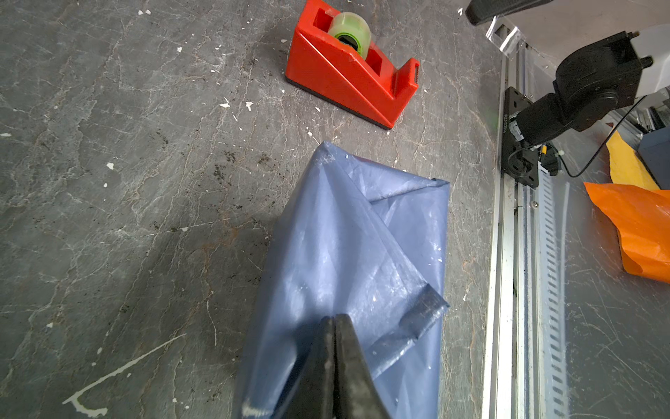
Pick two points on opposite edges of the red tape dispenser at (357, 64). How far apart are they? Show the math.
Physical span ≈ 13.9 cm
Edges: (294, 34), (414, 92)
Span in pixels = √((414 - 294)² + (92 - 34)²) = 133 px
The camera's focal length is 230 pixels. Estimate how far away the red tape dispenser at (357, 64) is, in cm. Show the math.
Distance = focal length · physical span / span in pixels = 230 · 13.9 / 133 = 24.0 cm
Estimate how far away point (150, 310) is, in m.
0.174
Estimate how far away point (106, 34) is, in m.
0.226
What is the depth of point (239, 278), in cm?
20.0
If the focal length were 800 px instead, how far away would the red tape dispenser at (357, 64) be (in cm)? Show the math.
Distance = focal length · physical span / span in pixels = 800 · 13.9 / 133 = 83.6 cm
